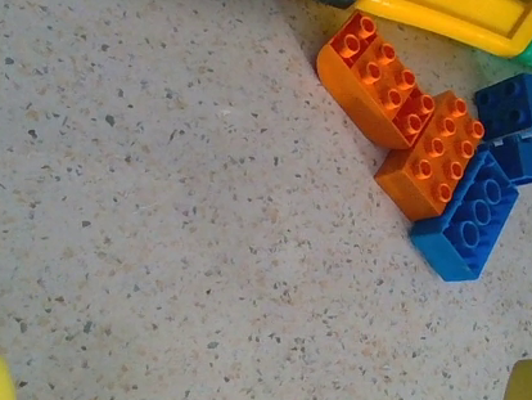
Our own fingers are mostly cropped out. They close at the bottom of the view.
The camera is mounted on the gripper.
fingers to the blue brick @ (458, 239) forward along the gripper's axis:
13.9 cm
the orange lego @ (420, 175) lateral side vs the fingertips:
right
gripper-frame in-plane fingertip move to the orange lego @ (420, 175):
right: 7.5 cm, then down: 2.3 cm
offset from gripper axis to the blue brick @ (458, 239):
right: 9.6 cm, then down: 5.3 cm
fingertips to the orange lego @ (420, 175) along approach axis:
14.7 cm
